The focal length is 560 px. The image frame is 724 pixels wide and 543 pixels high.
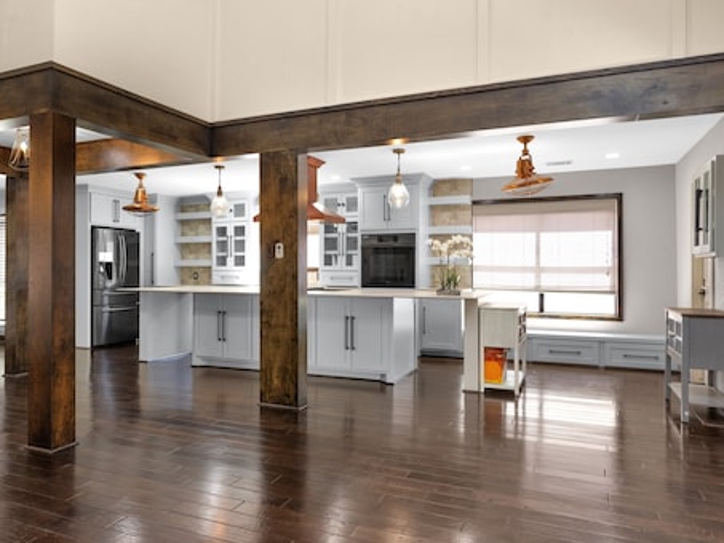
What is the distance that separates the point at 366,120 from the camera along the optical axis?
4.23 meters

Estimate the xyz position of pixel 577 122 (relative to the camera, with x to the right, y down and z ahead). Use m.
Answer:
(1.37, -0.95, 3.75)

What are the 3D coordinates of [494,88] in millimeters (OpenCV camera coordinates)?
(877, -1222, 3891)

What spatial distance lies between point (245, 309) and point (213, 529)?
4.12 m

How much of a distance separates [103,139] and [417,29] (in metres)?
3.22

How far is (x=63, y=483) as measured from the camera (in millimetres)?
2828

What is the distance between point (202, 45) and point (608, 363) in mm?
5683

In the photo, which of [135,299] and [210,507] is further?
[135,299]

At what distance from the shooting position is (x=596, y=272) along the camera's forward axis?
783cm

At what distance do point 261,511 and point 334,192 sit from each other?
6.54 metres

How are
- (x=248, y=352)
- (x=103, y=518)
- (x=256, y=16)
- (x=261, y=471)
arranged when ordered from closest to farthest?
(x=103, y=518) < (x=261, y=471) < (x=256, y=16) < (x=248, y=352)

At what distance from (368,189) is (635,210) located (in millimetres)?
3515

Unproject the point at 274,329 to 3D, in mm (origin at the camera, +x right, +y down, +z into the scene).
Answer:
(-735, 485, 4608)

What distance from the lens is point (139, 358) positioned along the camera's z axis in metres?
6.91

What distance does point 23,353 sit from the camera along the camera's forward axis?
5.86 m

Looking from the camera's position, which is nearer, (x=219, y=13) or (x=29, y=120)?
(x=29, y=120)

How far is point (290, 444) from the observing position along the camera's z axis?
358 centimetres

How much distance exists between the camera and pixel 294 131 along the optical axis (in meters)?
4.46

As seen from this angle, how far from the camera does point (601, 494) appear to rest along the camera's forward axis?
2.91m

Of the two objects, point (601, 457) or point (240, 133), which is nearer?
point (601, 457)

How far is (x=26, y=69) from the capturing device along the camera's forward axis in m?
3.35

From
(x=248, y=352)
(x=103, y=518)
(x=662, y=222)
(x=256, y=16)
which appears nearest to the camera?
(x=103, y=518)

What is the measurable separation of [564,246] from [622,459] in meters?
4.85
